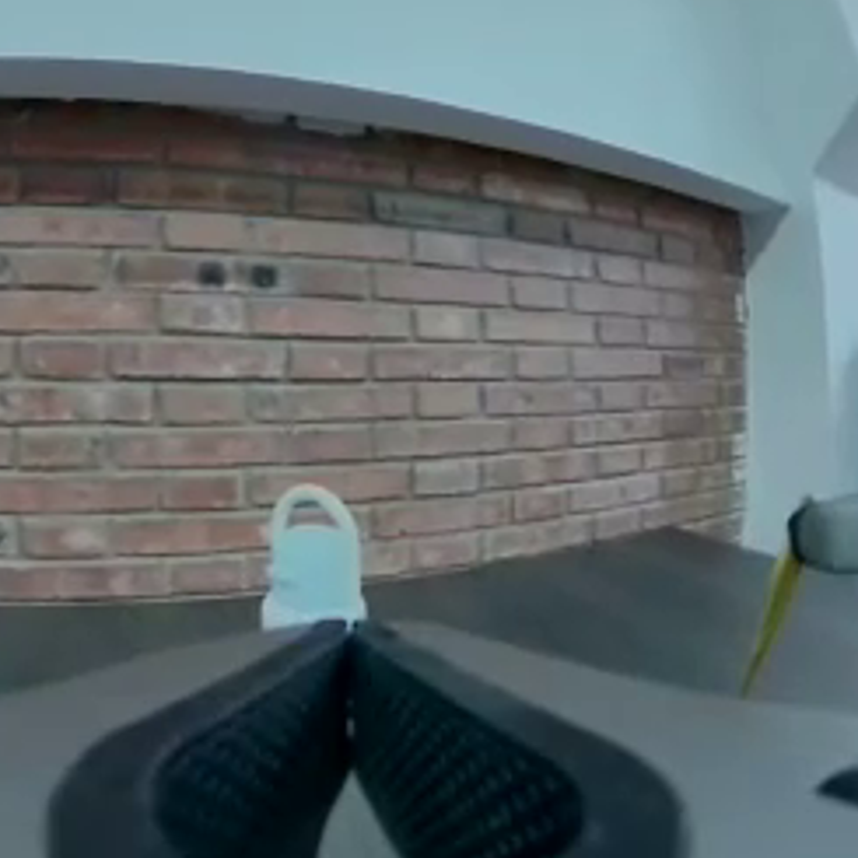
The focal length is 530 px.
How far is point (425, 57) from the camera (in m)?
0.653
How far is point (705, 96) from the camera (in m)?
0.840
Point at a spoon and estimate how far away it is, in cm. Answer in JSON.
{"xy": [772, 618], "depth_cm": 16.4}
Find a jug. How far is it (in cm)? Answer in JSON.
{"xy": [313, 562], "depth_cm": 39.3}
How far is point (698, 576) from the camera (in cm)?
69.5
